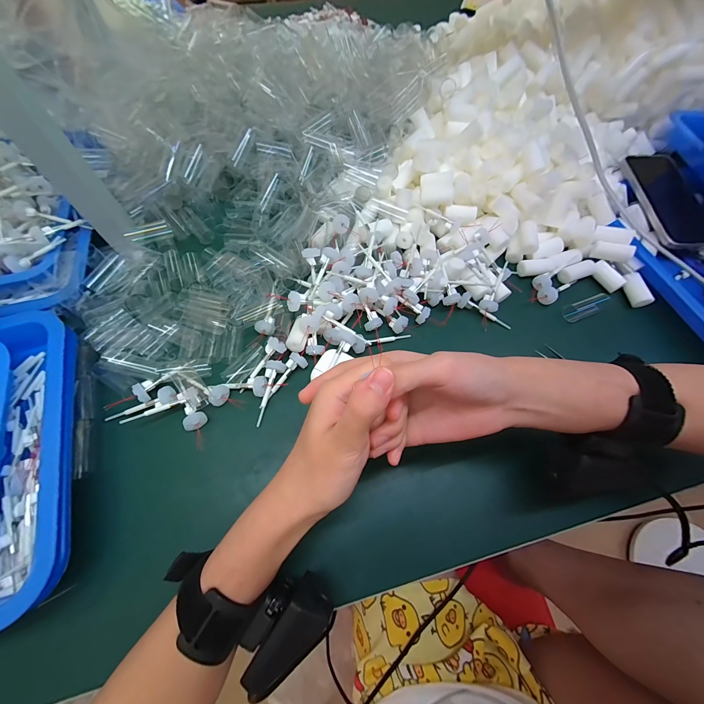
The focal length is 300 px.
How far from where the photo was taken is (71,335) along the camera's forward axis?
0.998 ft

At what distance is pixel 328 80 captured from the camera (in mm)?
440

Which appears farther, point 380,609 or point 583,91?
point 583,91

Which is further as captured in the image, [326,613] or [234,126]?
[234,126]

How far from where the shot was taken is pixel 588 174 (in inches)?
14.70

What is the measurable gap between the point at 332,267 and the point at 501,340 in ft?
0.703

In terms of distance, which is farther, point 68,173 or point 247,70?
point 247,70

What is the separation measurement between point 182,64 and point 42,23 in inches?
5.43

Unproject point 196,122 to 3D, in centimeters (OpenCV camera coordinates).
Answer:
(-21.1, -31.1, 40.2)

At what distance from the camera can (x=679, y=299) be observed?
34.6cm

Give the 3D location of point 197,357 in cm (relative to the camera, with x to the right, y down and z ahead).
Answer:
(-16.5, 0.5, 31.5)

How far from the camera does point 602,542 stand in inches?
36.15

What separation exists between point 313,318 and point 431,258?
0.163 meters

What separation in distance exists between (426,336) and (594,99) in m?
0.500

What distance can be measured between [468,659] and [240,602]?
13.53 inches

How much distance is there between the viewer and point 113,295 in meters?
0.336

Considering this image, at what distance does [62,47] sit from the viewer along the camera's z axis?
339 millimetres

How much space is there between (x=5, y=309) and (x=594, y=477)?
0.578 meters

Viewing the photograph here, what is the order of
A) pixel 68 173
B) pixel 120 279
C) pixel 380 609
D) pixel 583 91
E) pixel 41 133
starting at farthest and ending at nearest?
pixel 583 91 > pixel 380 609 > pixel 120 279 > pixel 68 173 > pixel 41 133

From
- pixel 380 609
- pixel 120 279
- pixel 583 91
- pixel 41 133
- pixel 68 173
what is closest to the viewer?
pixel 41 133

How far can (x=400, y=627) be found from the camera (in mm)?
371

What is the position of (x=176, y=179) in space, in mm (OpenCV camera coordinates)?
(-231, -228, 391)

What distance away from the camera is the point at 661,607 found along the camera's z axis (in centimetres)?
23.6
